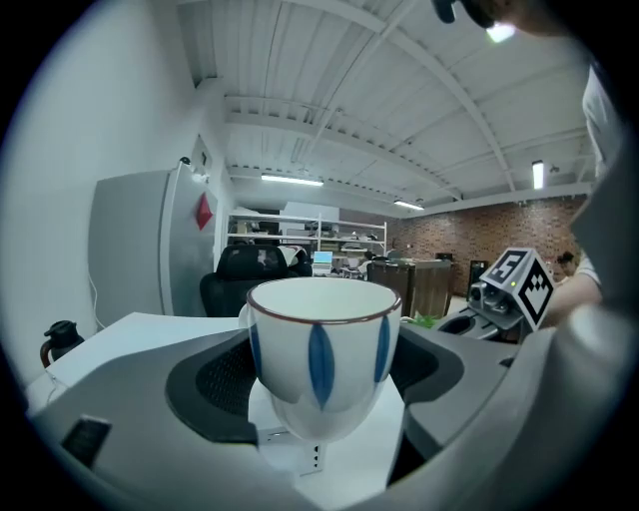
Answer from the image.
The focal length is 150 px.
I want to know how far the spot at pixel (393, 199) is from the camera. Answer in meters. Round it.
4.22
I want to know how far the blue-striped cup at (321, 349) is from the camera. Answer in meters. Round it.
0.06
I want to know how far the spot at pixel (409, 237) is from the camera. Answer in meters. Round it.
5.03
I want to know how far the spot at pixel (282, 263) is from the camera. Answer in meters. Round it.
0.77
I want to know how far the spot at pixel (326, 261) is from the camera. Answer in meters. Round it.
2.75
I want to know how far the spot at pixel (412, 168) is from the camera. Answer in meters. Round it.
2.36
